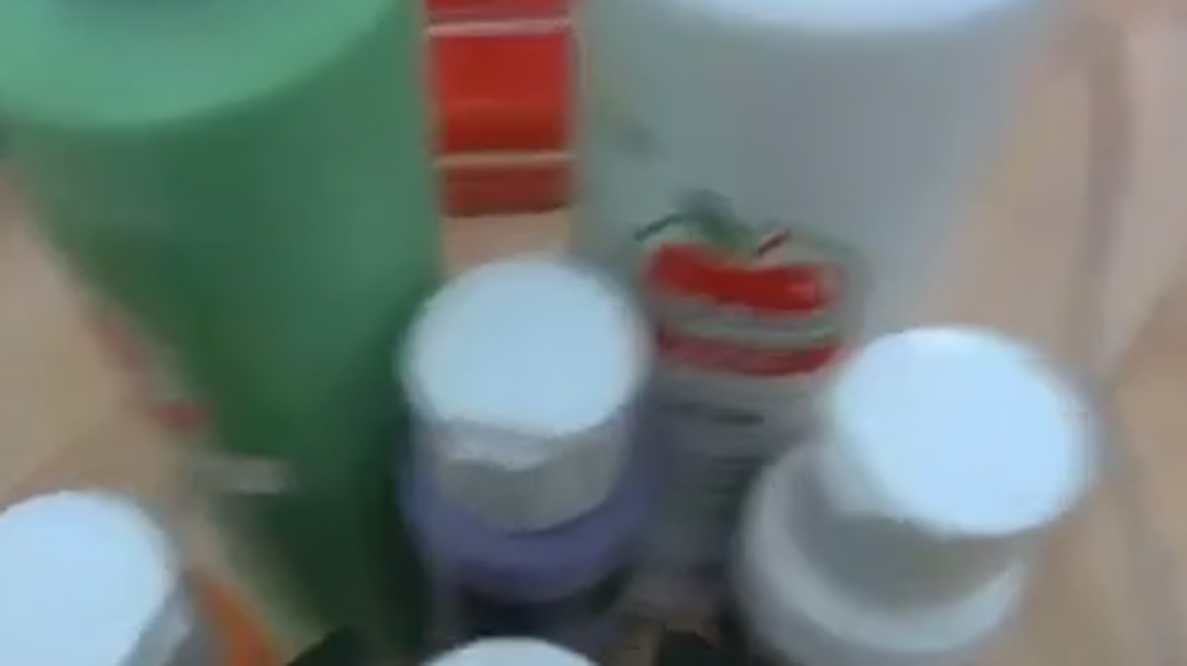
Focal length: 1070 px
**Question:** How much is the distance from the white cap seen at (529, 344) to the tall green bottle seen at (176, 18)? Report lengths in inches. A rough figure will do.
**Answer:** approx 2 inches

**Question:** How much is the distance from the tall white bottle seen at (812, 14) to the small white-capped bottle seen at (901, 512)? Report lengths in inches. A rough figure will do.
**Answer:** approx 2 inches

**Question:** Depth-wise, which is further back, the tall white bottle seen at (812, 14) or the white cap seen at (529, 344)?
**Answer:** The white cap sits farther back.

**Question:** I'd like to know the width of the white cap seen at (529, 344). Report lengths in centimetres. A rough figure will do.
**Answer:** Approximately 3 centimetres.

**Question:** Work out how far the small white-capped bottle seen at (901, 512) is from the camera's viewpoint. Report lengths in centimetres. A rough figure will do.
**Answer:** Close to 11 centimetres.

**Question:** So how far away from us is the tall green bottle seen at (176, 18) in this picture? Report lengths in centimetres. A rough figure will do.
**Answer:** Maybe 10 centimetres.

